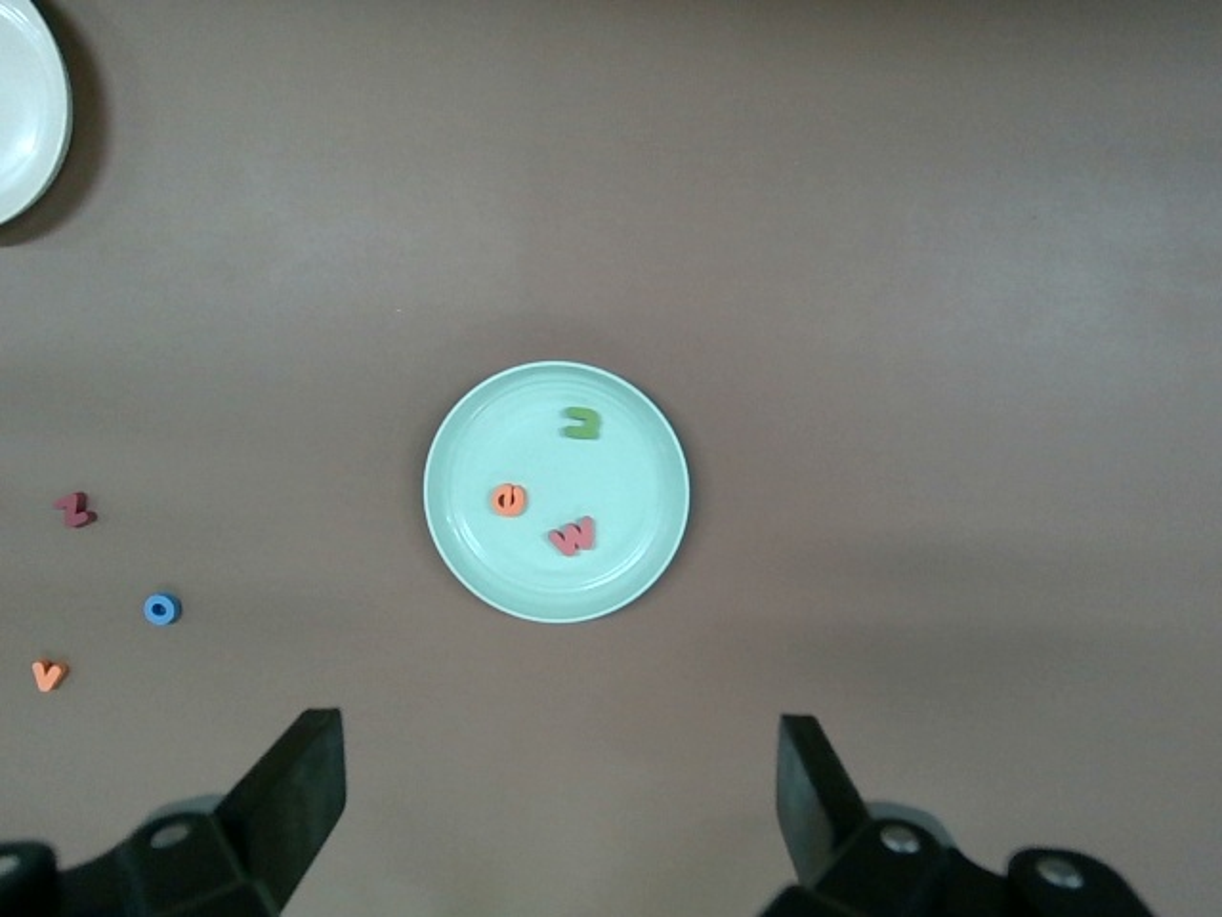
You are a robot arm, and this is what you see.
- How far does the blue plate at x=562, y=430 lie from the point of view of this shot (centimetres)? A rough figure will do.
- 57 centimetres
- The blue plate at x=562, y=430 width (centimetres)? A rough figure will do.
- 20 centimetres
